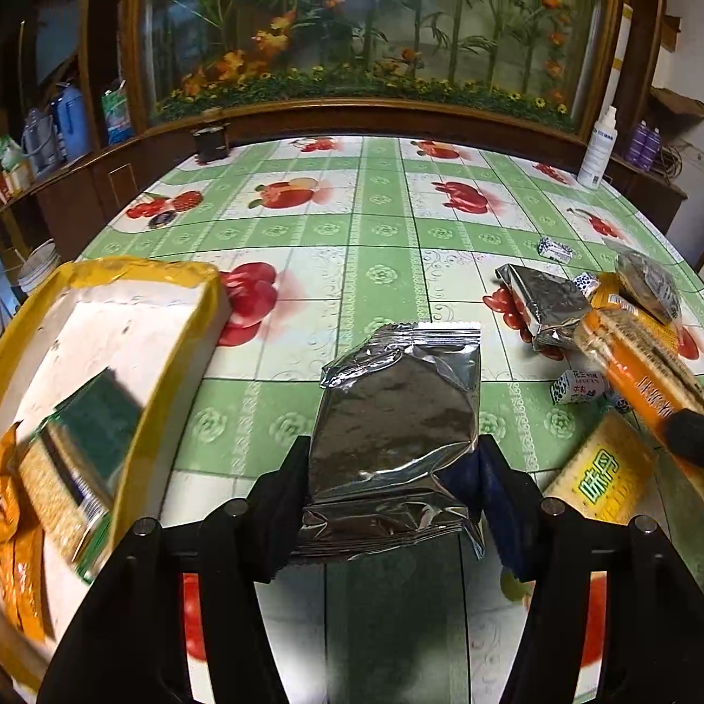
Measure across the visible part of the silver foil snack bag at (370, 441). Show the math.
Physical size ≈ 5.6 cm
Opposite edges: (311, 442), (477, 441)
Size in the image = √((477 − 311)² + (442 − 441)²) = 166 px
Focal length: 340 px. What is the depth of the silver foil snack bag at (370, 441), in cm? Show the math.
Depth = focal length × physical size / size in the image = 340 × 5.6 / 166 = 11.5 cm
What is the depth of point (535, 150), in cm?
105.9
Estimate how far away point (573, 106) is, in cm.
93.7
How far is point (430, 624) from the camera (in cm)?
10.9
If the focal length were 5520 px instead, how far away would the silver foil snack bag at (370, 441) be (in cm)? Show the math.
Depth = focal length × physical size / size in the image = 5520 × 5.6 / 166 = 186.2 cm
